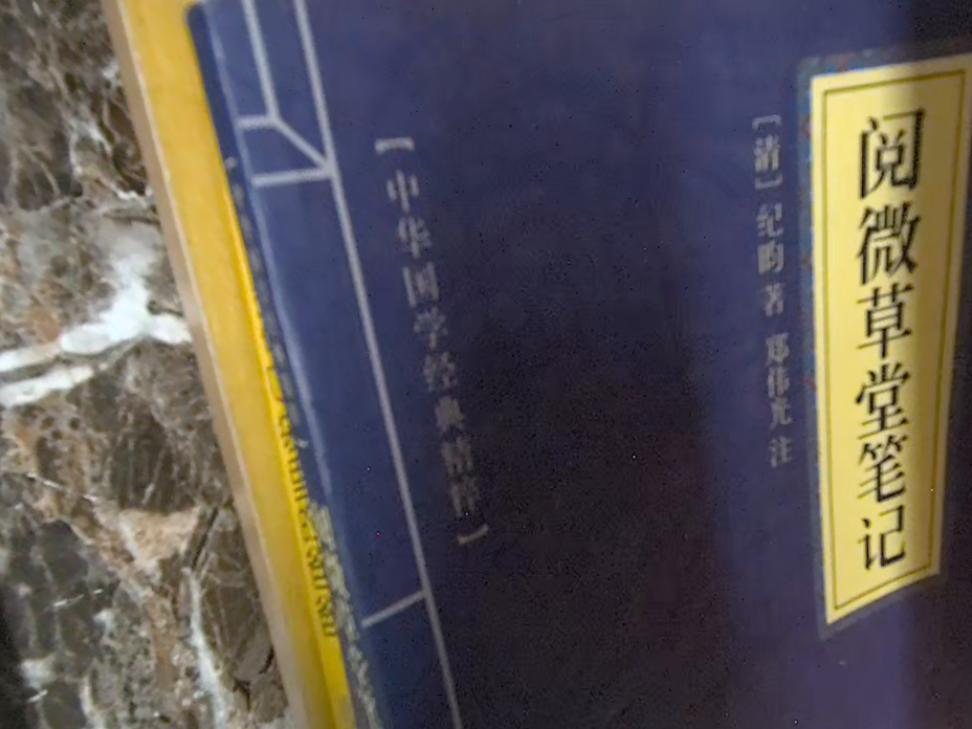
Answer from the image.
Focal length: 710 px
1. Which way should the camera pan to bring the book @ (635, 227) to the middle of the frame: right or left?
Right
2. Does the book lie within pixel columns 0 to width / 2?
No
